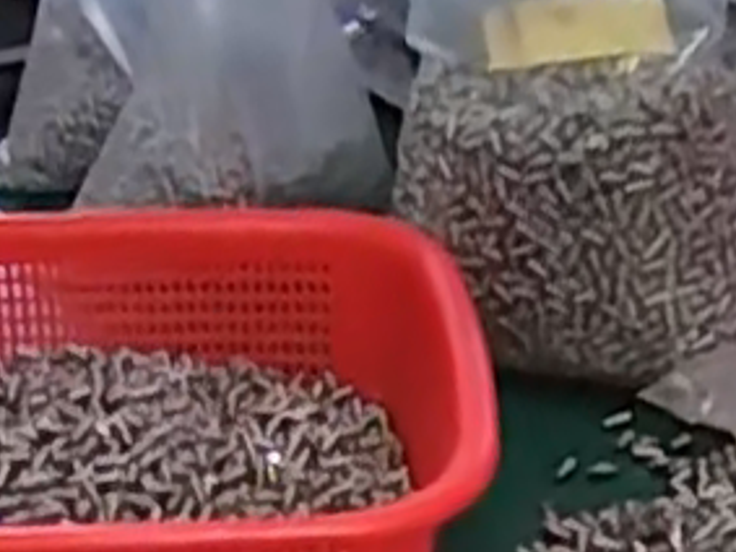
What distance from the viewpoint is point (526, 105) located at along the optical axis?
574mm

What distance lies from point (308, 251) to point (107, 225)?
75 millimetres

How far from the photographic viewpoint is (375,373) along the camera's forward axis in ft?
1.941

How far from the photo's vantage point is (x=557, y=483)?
0.558 meters

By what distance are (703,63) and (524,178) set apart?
6.9 centimetres

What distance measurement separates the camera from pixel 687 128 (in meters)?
0.558

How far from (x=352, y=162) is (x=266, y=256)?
83mm

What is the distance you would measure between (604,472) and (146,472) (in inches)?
6.45

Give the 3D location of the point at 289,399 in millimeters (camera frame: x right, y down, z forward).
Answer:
(-28, 44, 570)

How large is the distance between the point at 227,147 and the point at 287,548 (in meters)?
0.298

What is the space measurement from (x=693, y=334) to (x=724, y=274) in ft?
0.077

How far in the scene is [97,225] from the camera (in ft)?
1.909

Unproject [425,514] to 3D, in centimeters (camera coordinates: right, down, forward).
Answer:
(1.4, 6.0, 40.9)

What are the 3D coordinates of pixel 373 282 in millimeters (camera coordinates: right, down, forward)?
(1, 2, 572)

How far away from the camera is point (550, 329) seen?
1.927 ft

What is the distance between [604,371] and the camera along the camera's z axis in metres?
0.591

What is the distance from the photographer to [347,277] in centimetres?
57.4

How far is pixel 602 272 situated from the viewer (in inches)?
22.53
